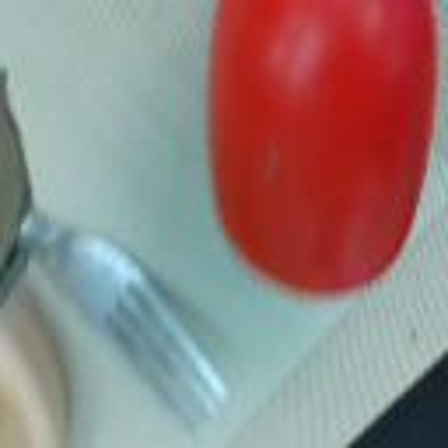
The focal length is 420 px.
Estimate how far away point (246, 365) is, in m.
0.152
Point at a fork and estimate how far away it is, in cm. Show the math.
Location: (117, 292)
Endpoints: (103, 332), (152, 287)
Size in pixels = sqrt((152 - 103)^2 + (332 - 287)^2) = 67 px
True size: about 2.2 cm
Distance from the camera = focal length * true size / size in pixels = 420 * 2.2 / 67 = 13.8 cm
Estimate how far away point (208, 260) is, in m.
0.135
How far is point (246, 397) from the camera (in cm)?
15.9
